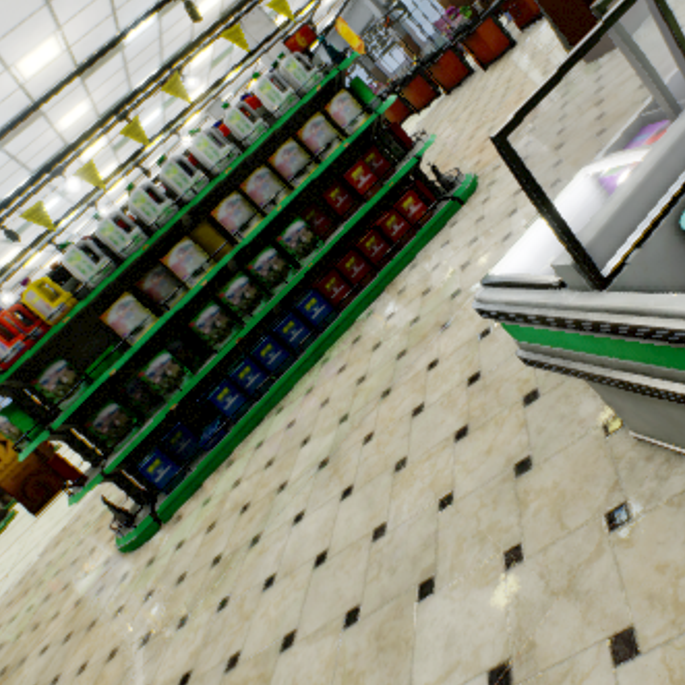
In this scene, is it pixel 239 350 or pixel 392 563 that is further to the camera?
pixel 239 350

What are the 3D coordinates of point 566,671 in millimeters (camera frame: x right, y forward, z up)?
(649, 1956, -929)

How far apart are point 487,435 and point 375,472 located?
0.87 m

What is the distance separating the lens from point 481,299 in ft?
7.21

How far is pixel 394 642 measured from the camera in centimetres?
266

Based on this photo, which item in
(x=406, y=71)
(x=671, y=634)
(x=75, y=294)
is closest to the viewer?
(x=671, y=634)

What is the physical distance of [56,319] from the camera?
20.3 ft

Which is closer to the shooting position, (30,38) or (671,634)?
(671,634)

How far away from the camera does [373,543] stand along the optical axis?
10.8 feet

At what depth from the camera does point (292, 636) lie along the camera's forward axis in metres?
3.28

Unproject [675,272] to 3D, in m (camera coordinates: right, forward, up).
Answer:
(0.87, 1.63, 0.18)

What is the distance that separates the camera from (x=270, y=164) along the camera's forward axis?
6432 millimetres

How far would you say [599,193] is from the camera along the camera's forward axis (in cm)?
231

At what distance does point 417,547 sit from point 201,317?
12.9ft

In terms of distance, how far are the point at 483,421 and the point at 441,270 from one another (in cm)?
263

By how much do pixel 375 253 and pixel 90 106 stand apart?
9.15m

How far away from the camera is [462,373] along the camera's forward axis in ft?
12.8

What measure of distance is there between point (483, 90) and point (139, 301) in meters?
9.01

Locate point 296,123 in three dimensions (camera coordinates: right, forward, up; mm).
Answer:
(-467, 6929, 2363)

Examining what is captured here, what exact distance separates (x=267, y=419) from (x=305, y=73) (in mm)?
3440

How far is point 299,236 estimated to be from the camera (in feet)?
21.4

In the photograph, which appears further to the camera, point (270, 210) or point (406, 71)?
point (406, 71)

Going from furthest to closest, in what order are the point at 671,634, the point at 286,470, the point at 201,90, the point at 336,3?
1. the point at 336,3
2. the point at 201,90
3. the point at 286,470
4. the point at 671,634
